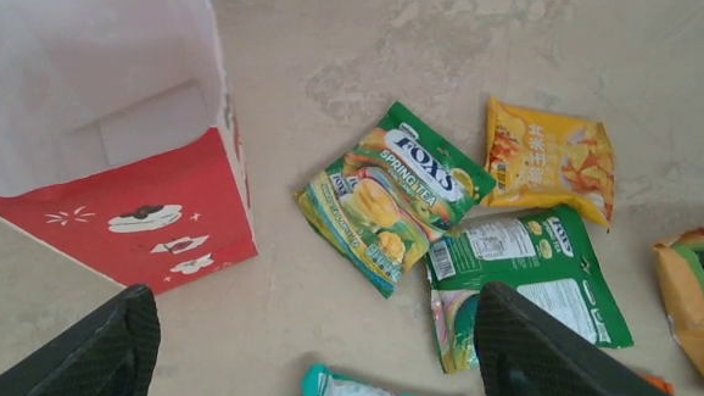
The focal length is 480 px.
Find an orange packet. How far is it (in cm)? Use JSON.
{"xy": [548, 157], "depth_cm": 50.5}
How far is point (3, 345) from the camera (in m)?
0.402
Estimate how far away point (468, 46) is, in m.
0.581
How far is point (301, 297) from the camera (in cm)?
44.2
